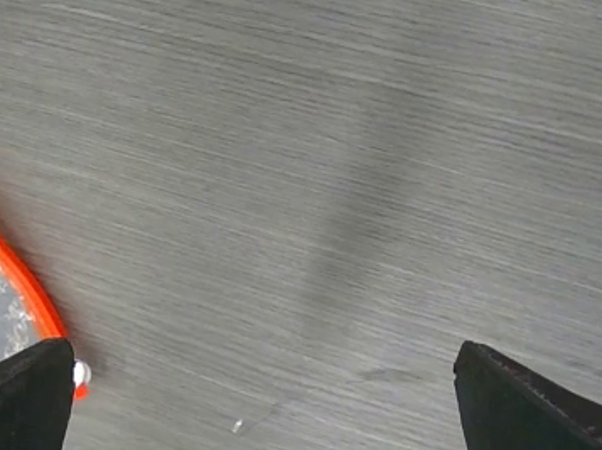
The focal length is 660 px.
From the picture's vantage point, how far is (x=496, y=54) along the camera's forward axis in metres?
0.316

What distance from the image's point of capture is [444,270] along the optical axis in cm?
32.2

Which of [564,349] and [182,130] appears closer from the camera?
[564,349]

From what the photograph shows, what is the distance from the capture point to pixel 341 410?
0.333 metres

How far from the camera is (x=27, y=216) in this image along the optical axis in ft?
1.185

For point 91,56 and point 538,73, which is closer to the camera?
point 538,73

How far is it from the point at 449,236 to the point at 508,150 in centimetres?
4.8

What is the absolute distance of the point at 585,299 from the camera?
31.1 centimetres

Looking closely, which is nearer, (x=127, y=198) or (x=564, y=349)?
(x=564, y=349)

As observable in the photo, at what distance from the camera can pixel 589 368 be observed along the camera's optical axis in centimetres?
31.2

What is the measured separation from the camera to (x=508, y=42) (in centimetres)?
31.5

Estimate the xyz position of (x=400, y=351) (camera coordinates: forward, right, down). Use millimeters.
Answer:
(327, 49, 63)

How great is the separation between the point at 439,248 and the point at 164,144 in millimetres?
150

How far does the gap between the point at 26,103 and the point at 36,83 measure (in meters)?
0.012

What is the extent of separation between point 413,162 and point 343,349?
99mm

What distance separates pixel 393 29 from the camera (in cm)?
32.4

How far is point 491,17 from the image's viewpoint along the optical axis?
0.316 meters

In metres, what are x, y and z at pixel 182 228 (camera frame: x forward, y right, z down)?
(0.346, -0.062, 0.002)

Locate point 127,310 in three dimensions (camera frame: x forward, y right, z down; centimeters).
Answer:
(35.2, -9.4, 4.7)

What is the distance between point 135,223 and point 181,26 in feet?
0.342

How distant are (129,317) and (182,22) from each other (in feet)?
0.515
